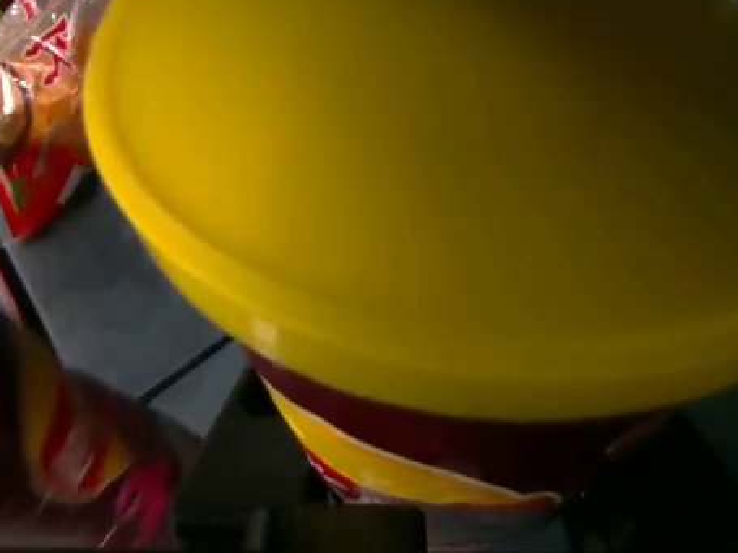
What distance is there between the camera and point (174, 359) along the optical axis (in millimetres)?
316

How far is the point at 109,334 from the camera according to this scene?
32.9cm

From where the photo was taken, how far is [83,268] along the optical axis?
36.0 centimetres

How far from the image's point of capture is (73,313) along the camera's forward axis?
0.34 metres

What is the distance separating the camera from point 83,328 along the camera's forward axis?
333 millimetres

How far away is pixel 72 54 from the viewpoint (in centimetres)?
34.2

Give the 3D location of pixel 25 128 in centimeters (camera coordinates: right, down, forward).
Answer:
(-22.8, -9.8, 36.2)

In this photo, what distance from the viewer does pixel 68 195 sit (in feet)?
1.28

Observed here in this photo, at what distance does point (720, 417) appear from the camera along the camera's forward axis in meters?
0.26

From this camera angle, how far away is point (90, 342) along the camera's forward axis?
0.33m
